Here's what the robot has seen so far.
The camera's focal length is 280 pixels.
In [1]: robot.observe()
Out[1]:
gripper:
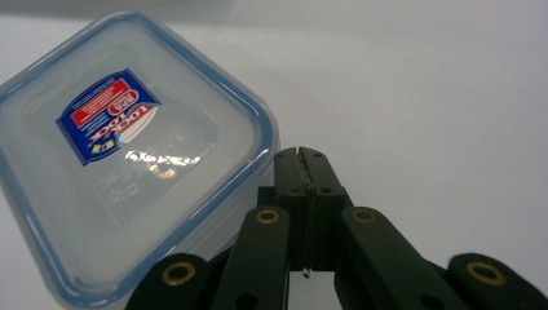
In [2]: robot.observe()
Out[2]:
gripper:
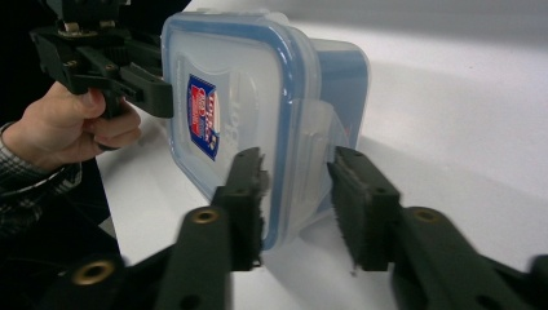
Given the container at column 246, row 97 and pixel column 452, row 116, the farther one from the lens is pixel column 452, row 116.
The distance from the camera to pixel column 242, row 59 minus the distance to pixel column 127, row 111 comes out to -6 inches.
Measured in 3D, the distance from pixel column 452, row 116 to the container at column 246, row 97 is 4 inches.
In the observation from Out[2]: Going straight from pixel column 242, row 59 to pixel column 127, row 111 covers 8 inches.
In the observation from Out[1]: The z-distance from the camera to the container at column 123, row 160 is 7 inches.
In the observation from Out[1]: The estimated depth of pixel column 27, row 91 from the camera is 8 inches.
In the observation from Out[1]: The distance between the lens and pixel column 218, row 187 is 6 inches.
